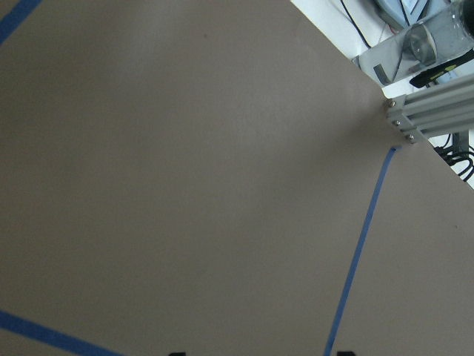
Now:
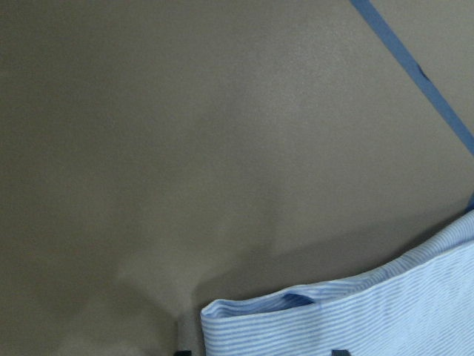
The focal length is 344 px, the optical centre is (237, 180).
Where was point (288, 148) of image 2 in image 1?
out of view
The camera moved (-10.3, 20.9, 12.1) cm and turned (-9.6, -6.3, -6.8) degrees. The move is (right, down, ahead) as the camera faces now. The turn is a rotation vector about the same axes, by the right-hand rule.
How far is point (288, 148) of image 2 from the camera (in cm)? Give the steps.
In image 1: out of view, so can't triangulate
Estimated depth ≈ 17.9 cm
